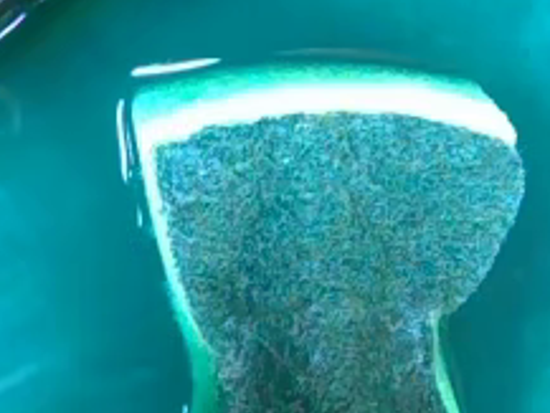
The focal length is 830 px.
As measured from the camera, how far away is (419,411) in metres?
0.13

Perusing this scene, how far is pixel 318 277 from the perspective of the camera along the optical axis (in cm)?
12.4

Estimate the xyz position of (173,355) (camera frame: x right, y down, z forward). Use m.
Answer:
(-0.016, 0.025, 0.145)

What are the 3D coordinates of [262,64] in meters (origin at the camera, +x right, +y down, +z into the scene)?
(-0.001, -0.023, 0.136)

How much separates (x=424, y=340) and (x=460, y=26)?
5.4 cm

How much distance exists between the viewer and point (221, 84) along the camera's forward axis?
12.7cm

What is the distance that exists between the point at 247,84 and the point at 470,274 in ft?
0.15

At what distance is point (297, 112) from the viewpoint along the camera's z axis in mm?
117

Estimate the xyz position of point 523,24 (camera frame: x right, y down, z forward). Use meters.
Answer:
(0.043, -0.032, 0.140)

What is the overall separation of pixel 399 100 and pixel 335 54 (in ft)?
0.07

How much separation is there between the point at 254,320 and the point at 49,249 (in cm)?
3.5

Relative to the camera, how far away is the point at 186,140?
0.381 ft

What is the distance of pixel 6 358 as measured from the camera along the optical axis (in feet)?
0.46

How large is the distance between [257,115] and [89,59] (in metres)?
0.03

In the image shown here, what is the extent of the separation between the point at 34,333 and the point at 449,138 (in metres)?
0.07

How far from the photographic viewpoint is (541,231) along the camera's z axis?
0.15 metres

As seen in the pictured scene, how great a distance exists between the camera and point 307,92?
0.12 m

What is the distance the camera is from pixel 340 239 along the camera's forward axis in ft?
0.40
